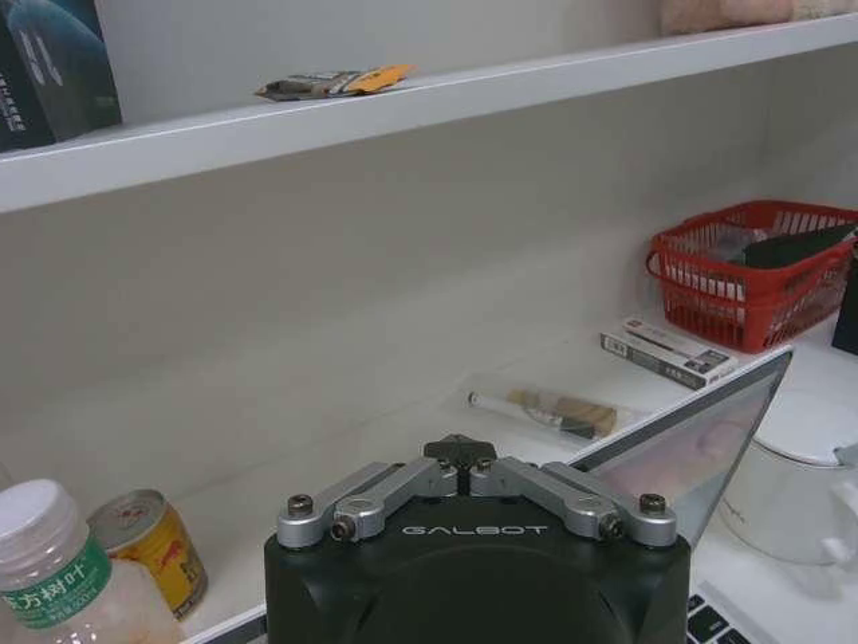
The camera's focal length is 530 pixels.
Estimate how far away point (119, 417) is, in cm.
47.4
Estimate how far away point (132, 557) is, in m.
0.366
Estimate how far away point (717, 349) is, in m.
0.633
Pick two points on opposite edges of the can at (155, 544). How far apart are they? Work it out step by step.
Real size ≈ 10.2 cm
Endpoints: (111, 500), (203, 592)
Size in pixels = √((203 - 111)² + (592 - 500)²) = 130 px
